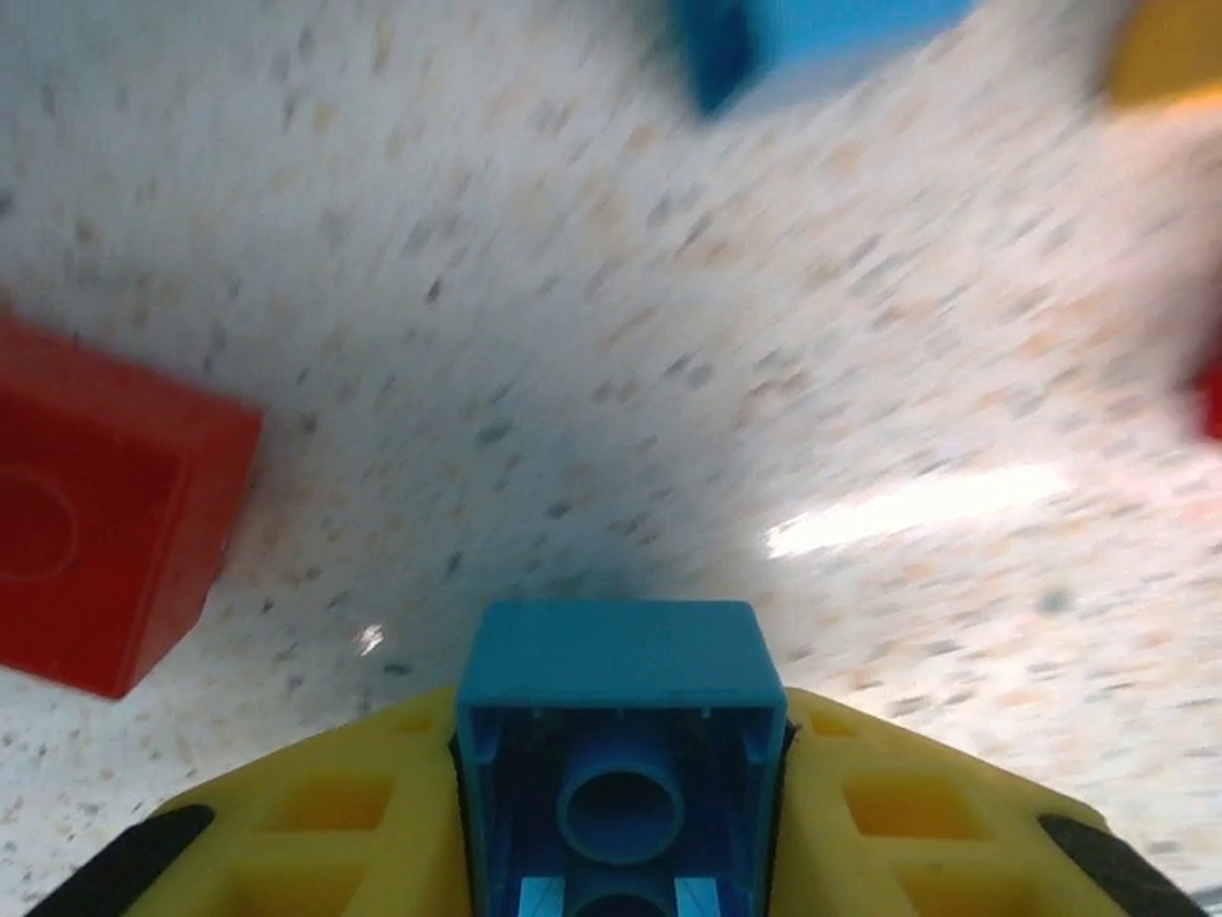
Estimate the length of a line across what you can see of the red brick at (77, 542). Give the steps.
Real size ≈ 3.6 cm
Endpoints: (35, 674), (135, 365)
Size in pixels = sqrt((135 - 35)^2 + (674 - 365)^2) = 325 px
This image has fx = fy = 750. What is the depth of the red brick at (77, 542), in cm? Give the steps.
Depth = focal length * real size / size in pixels = 750 * 3.6 / 325 = 8.3 cm
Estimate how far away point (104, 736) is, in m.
0.108
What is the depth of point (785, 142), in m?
0.094
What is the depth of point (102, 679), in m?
0.081
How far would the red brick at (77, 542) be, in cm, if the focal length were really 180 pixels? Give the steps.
Depth = focal length * real size / size in pixels = 180 * 3.6 / 325 = 2.0 cm
